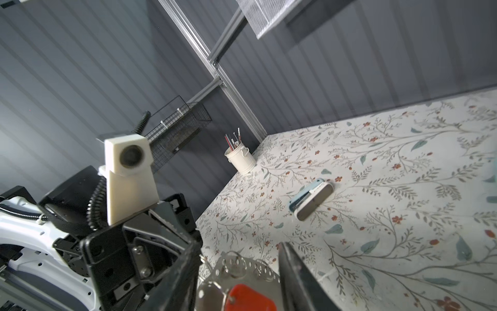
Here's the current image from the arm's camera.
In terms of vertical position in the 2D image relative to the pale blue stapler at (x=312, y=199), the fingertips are further down.
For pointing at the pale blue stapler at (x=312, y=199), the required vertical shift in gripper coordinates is down.
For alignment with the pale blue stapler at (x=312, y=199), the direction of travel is right.
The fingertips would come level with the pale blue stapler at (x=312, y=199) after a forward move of 9 inches.
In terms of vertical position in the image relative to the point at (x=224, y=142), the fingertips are further down.
